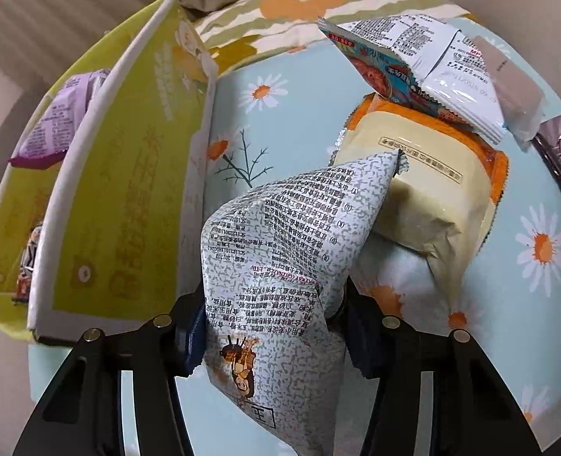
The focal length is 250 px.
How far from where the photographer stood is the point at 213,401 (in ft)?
0.454

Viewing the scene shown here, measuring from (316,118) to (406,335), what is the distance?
16.8cm

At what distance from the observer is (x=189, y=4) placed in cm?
69.7

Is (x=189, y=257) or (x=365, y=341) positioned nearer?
(x=365, y=341)

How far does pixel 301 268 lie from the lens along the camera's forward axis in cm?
7.9

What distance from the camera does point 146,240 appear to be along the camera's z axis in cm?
11.4

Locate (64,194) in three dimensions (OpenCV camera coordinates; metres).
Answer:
(-0.080, -0.011, 0.067)

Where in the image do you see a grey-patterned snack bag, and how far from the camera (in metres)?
(290, 255), 0.080 metres

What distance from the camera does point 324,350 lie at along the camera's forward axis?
0.076 metres

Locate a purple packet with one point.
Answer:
(60,128)

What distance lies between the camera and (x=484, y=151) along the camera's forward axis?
0.088m

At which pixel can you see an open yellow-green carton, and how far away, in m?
(131, 189), 0.106 m

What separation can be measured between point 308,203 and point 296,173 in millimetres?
101

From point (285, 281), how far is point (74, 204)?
3.30 inches

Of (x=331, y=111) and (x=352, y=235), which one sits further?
(x=331, y=111)

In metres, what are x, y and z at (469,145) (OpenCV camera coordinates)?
(0.089, -0.036, 0.088)

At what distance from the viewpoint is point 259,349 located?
72mm

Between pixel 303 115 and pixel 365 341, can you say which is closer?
pixel 365 341

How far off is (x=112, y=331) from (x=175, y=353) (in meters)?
0.044

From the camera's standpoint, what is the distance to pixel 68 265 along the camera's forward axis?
0.223 ft
